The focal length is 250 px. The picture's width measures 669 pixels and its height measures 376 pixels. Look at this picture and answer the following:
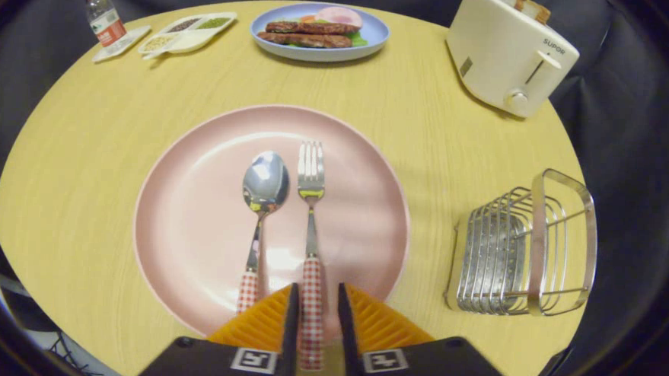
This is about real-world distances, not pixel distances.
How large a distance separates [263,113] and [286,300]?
0.515ft

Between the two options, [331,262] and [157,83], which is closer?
[331,262]

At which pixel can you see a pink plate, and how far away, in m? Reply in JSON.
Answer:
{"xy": [191, 205], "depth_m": 0.161}

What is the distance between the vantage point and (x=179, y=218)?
6.06 inches

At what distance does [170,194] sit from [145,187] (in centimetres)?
2.2

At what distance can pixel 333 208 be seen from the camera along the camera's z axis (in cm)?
17.8

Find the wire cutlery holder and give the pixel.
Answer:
(523, 246)

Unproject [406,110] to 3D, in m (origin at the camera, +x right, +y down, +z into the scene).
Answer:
(0.078, -0.095, 0.246)

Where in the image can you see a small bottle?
(103, 18)

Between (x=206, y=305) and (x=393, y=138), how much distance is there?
225 mm

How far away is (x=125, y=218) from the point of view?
15.1 cm

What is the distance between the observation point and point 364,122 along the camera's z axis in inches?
9.09

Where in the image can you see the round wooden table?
[77,153]

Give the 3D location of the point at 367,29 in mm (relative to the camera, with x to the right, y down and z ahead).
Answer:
(55, -282, 301)

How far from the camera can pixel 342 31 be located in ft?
0.839

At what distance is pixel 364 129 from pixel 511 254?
194 millimetres

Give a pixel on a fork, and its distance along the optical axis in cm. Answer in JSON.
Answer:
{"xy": [311, 197], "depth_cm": 17.9}

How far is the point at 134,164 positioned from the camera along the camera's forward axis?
0.174 m

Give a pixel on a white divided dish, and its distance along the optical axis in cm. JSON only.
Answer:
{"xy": [191, 32], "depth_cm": 26.0}

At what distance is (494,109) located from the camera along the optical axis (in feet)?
0.902

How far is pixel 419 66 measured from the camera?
0.957ft

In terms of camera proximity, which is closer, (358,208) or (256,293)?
(256,293)

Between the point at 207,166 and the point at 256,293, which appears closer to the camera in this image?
the point at 256,293
